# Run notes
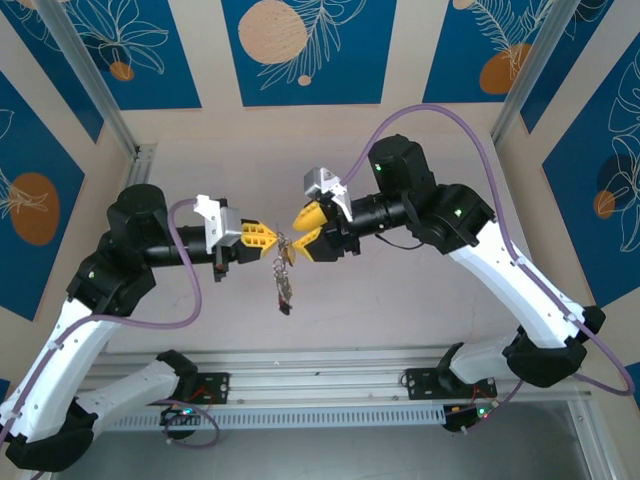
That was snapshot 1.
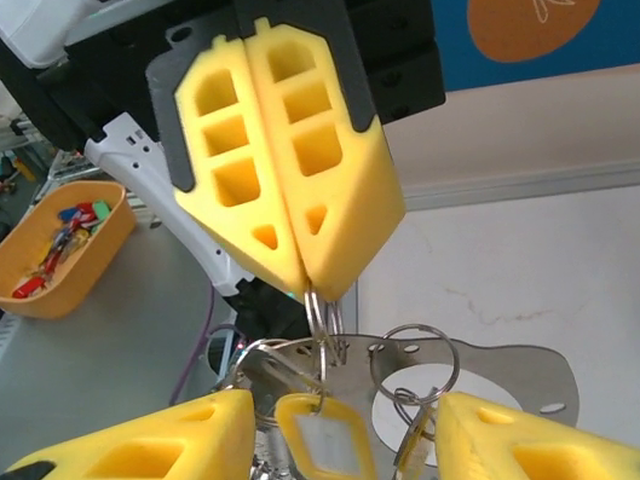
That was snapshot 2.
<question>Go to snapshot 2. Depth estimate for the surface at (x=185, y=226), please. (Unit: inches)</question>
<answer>Approximately 17.7 in.</answer>
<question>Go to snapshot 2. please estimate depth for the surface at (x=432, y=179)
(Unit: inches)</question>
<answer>Approximately 31.2 in.</answer>
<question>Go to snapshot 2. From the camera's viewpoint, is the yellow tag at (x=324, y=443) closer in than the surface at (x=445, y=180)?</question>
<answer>Yes.</answer>
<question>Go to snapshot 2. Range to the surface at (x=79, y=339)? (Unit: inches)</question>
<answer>Approximately 26.6 in.</answer>
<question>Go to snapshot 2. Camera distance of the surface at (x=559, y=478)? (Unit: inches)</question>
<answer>Approximately 2.8 in.</answer>
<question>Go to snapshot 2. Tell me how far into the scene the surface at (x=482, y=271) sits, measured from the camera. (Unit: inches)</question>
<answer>Approximately 23.9 in.</answer>
